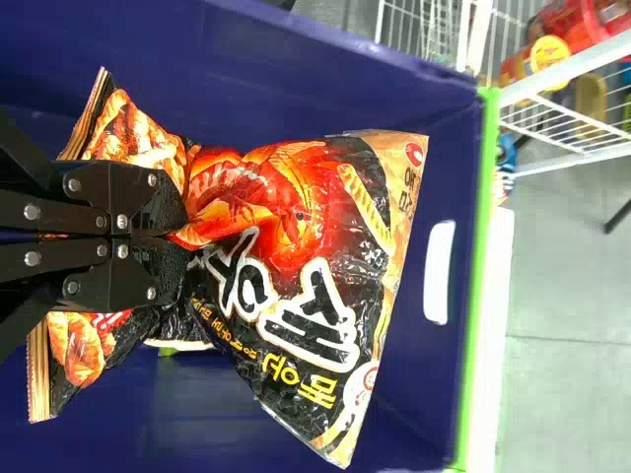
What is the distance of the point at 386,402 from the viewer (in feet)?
0.428

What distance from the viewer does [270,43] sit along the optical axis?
0.093 m

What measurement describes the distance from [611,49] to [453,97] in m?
0.048

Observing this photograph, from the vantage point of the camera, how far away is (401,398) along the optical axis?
0.405 feet

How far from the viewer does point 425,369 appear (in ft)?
0.380

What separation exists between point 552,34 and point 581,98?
0.106ft

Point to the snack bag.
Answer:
(287, 237)

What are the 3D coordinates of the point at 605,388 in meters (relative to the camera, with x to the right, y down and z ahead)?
(0.253, 0.137, 0.340)

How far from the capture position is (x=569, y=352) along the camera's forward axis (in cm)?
32.5

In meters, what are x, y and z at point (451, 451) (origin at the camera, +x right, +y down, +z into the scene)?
(0.034, 0.056, 0.100)

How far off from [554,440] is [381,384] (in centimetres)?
27.5

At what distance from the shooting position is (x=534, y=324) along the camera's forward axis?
12.27 inches

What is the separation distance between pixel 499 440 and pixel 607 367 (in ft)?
0.434

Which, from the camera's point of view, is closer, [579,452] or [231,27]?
[231,27]

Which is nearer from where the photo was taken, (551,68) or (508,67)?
(551,68)

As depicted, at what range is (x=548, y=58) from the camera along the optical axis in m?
0.154

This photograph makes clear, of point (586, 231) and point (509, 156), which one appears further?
point (586, 231)

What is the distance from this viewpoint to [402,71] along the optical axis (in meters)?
0.099
